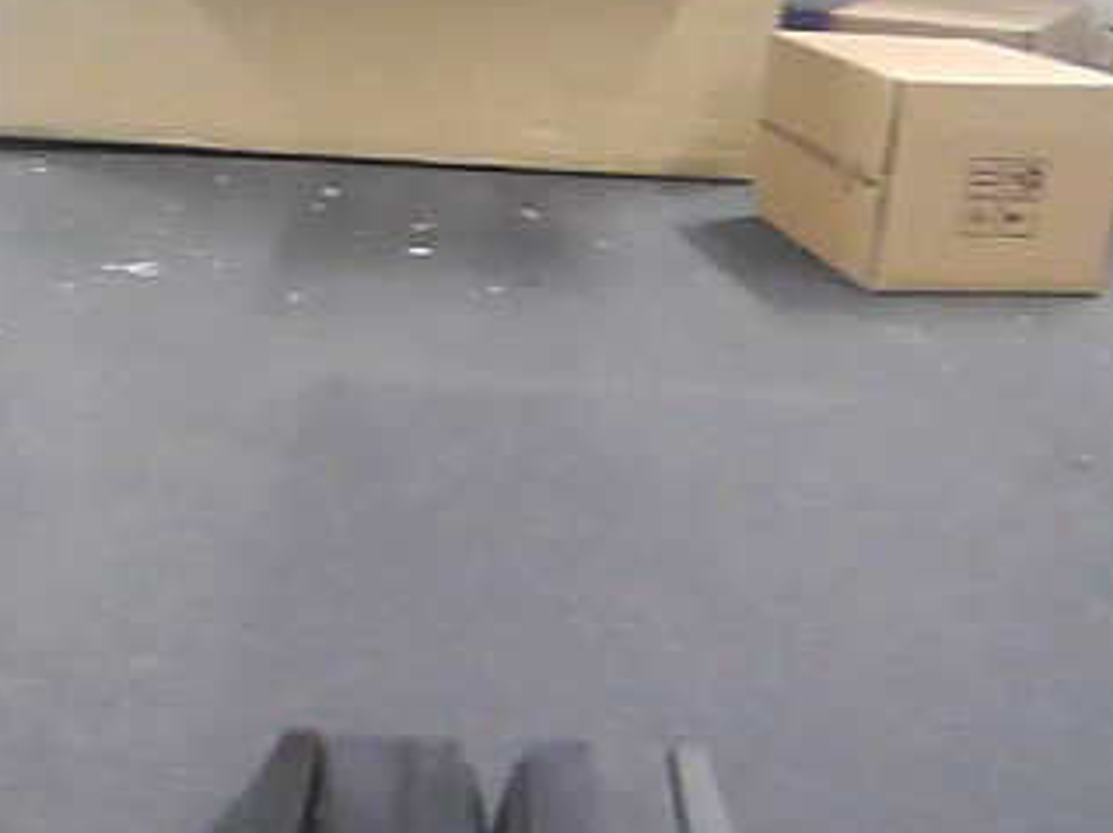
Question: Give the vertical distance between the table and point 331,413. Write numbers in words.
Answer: Zero inches

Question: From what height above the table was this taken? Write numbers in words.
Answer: Eight inches

